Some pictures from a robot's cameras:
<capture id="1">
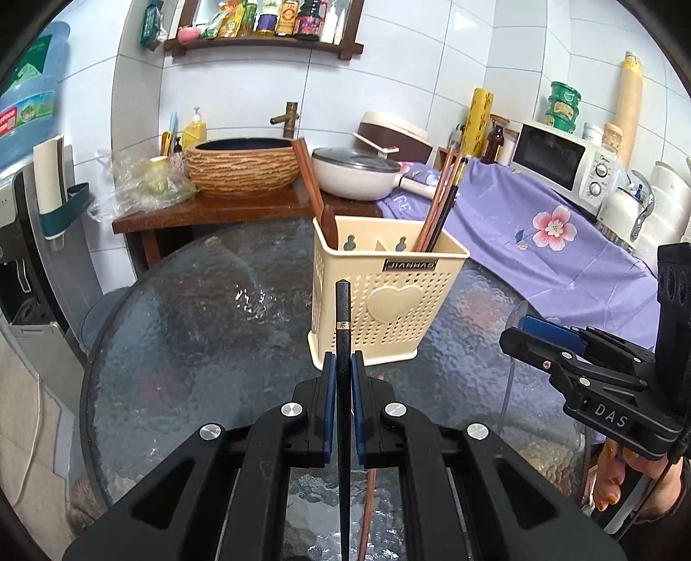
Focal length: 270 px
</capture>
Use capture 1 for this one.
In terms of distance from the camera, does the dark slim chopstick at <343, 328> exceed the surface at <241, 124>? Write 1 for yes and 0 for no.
0
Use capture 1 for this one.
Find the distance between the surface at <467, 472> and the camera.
The scene depth at the surface at <467, 472> is 2.0 inches.
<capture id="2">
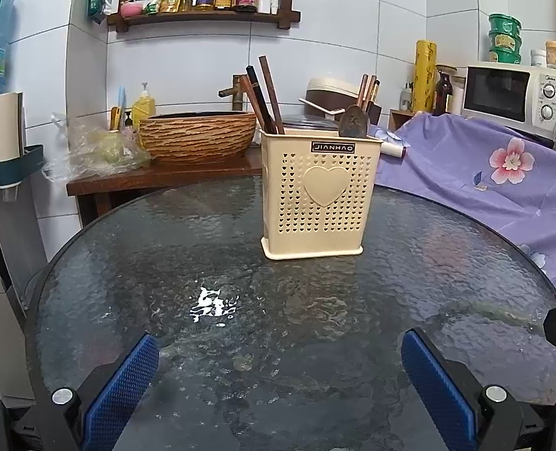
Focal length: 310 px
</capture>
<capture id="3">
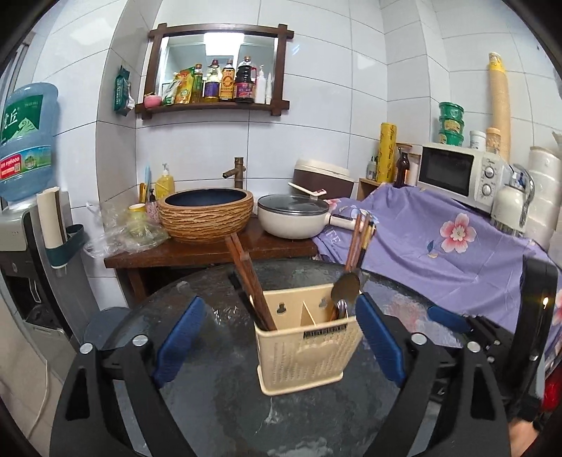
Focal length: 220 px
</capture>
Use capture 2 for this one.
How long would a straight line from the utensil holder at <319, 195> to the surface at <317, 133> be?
A string stretched from the utensil holder at <319, 195> to the surface at <317, 133> would measure 3.7 inches.
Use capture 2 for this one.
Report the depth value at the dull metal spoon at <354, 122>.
The camera sees the dull metal spoon at <354, 122> at a depth of 14.2 inches.
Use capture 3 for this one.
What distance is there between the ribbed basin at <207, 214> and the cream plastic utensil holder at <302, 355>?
The distance of the ribbed basin at <207, 214> from the cream plastic utensil holder at <302, 355> is about 21.6 inches.
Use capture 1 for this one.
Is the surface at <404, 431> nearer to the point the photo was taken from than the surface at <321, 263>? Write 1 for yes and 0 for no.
1
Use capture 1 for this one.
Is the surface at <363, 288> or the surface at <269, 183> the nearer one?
Comparing the surface at <363, 288> with the surface at <269, 183>, the nearer to the camera is the surface at <363, 288>.
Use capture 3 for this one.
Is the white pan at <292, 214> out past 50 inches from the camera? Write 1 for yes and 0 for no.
0
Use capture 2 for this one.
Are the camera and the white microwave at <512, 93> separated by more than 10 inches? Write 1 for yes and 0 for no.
1
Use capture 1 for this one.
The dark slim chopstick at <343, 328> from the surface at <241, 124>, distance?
Between the dark slim chopstick at <343, 328> and the surface at <241, 124>, the distance is 41.8 inches.
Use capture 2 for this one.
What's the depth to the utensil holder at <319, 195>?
The scene depth at the utensil holder at <319, 195> is 13.9 inches.
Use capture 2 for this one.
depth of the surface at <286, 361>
The surface at <286, 361> sits 9.1 inches from the camera.
